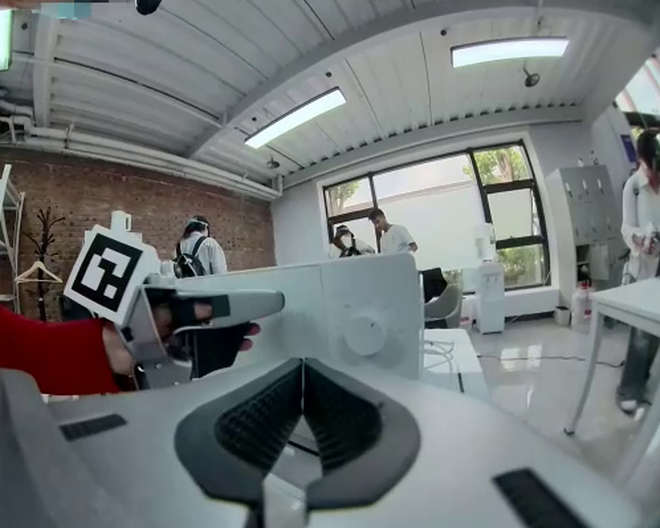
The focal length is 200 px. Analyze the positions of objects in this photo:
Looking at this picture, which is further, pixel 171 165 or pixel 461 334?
pixel 171 165

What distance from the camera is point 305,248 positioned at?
356.9cm

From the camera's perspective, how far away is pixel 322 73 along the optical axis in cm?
146.7

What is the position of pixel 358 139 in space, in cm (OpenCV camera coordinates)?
(46.5, -185.3, 272.3)

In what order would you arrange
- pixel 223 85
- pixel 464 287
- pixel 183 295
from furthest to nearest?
pixel 464 287
pixel 223 85
pixel 183 295

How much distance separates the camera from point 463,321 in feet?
7.797

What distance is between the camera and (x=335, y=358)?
196 millimetres

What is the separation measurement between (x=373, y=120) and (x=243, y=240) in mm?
2702

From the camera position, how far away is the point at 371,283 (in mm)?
183

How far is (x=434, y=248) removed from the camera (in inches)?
113.51

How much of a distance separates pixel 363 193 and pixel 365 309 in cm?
340.2

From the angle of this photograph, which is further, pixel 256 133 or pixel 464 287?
pixel 464 287

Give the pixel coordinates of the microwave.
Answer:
(370, 309)

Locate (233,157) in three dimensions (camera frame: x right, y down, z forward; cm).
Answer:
(-142.4, -163.2, 258.1)

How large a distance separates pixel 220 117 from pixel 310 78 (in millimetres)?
1087

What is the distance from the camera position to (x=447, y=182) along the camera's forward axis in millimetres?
2741

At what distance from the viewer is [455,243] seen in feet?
9.013

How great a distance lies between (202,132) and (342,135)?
190.2cm
